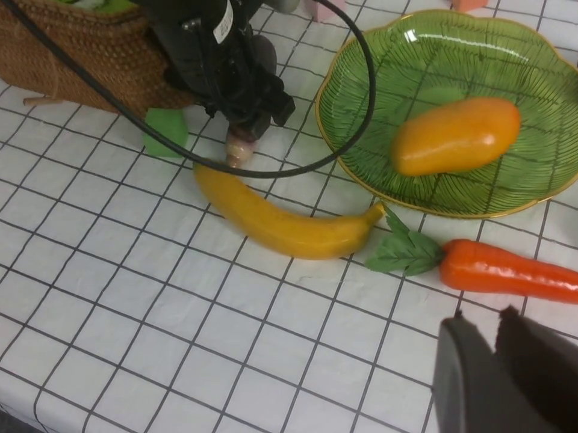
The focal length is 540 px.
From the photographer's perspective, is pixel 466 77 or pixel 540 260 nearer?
pixel 540 260

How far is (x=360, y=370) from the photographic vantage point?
1.419 feet

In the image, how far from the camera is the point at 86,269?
0.49 m

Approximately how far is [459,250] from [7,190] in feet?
1.43

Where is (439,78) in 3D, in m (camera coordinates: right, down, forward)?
(0.159, -0.146, 0.588)

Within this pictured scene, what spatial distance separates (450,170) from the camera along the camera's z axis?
1.620ft

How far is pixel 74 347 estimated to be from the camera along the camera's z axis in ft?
1.50

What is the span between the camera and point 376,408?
0.42 m

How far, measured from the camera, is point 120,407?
16.85 inches

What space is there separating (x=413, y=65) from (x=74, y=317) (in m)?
0.42

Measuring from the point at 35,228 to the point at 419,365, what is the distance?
1.227ft

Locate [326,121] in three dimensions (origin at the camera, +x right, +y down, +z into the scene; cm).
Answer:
(3.6, -9.2, 53.5)

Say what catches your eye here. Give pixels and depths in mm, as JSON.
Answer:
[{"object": "white sticker", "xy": [221, 24], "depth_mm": 377}]

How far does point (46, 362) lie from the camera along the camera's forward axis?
0.45 meters

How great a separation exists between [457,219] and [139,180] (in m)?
0.31

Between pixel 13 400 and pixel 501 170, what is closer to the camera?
pixel 13 400

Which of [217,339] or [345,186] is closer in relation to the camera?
[217,339]

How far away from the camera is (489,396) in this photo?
8.5 centimetres
